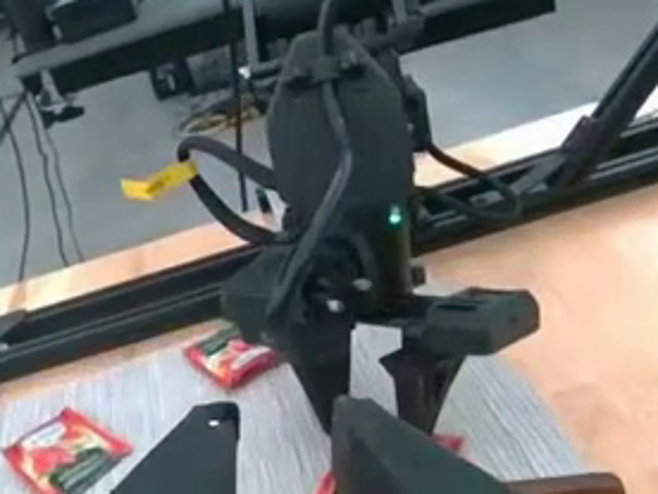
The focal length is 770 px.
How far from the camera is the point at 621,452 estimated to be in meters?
0.418

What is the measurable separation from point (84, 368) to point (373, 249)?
325 mm

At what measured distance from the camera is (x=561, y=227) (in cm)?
61.8

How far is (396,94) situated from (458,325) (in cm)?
11.5

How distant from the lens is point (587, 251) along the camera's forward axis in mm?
581

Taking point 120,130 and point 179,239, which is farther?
point 120,130

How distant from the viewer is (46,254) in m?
2.895

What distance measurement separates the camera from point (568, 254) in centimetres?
58.7

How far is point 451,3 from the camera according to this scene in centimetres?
101.3

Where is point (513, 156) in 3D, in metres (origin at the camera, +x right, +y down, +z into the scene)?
(0.161, -0.080, 0.733)

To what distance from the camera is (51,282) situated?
0.731 metres

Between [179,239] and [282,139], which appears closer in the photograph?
[282,139]

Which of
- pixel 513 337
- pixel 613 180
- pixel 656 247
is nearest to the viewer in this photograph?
pixel 513 337

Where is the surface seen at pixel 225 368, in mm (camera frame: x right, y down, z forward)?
(-75, 87, 543)

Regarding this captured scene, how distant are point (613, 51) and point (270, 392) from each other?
3.089 metres

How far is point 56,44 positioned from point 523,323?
872 millimetres

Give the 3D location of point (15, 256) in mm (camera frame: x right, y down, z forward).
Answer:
(-1259, 36, 2947)

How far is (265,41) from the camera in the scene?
1.312 feet

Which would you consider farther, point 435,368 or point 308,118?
point 435,368

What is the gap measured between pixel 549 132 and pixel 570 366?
1.100 ft

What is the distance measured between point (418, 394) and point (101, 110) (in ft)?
14.141

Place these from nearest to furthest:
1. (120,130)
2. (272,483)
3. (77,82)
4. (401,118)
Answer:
1. (401,118)
2. (272,483)
3. (77,82)
4. (120,130)

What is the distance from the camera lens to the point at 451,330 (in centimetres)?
37.9
